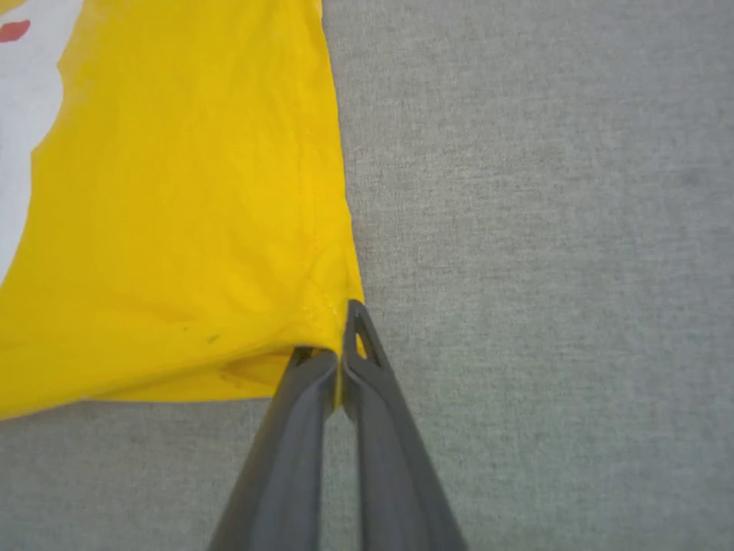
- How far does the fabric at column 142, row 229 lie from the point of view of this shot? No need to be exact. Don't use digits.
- five inches
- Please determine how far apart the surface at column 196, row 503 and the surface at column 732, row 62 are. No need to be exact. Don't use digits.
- ten inches
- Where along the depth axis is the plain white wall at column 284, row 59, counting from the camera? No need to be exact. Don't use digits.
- not in the image
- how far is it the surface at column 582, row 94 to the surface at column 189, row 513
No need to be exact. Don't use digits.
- eight inches
